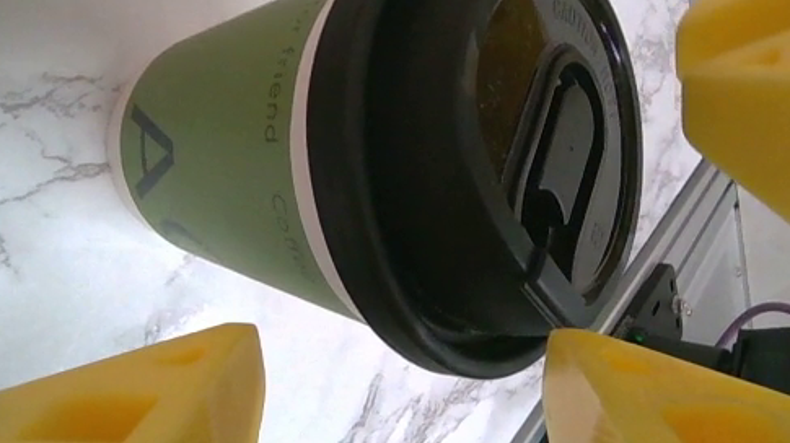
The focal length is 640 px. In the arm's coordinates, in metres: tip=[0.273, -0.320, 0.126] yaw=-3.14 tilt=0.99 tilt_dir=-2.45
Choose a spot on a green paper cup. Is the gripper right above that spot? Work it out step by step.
Green paper cup: pixel (232, 179)
Going straight down, the gripper lands at: (379, 352)
Gap right in the image ≈ -0.005 m
Gap up in the image ≈ 0.026 m
Image right, in the arm's axes = (cos(yaw), sin(yaw)) = (cos(-3.14), sin(-3.14)) = (-1.000, -0.002)
Image up, in the arm's axes = (-sin(yaw), cos(yaw)) = (0.002, -1.000)
Move = gap right × image right + gap up × image up = -0.005 × (-1.000, -0.002) + 0.026 × (0.002, -1.000) = (0.005, -0.026) m
New position = tip + move = (0.273, -0.320) + (0.005, -0.026) = (0.278, -0.346) m
Length of the move = √(0.005² + (-0.026)²) = 0.026 m
Lined up (within 0.02 m)? 0.026 ≥ 0.02, so no
